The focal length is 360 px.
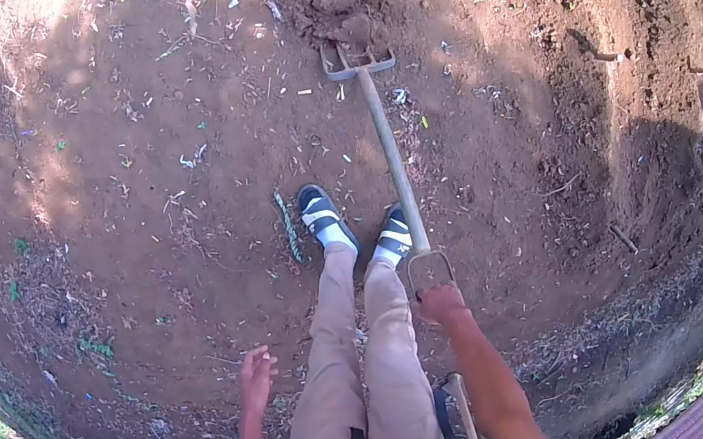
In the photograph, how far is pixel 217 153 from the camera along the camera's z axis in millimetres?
1015

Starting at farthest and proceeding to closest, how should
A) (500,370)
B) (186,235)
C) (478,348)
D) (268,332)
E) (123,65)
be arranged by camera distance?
(268,332) > (186,235) > (123,65) > (478,348) > (500,370)

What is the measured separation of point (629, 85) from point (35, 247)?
2.518m

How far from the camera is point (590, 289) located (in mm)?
1231

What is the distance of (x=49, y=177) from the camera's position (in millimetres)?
961

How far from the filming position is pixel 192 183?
1.053 metres

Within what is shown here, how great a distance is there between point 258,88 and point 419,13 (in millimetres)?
516

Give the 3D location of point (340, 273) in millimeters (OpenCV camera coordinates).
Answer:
(-29, 150, 979)

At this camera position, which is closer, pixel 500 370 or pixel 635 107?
pixel 500 370

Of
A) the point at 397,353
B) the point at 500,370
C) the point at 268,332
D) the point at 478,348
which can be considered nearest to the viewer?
the point at 500,370

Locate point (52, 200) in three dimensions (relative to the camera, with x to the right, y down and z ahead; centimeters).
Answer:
(-113.8, -5.4, 100.0)

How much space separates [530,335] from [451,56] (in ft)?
3.940

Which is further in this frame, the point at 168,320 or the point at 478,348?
the point at 168,320

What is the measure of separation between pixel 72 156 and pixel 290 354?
1145mm

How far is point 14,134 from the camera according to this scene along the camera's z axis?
0.929 m

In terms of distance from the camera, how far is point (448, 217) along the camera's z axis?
107.8 centimetres

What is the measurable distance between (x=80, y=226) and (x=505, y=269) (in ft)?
5.092

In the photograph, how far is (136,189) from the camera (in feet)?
3.434

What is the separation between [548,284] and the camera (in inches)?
46.13

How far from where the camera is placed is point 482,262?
1.130 m

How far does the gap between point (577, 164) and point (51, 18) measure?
6.124 feet

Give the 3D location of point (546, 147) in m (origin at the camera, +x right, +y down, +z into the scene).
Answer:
(0.615, -0.214, 0.978)

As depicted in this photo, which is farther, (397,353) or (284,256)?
(284,256)
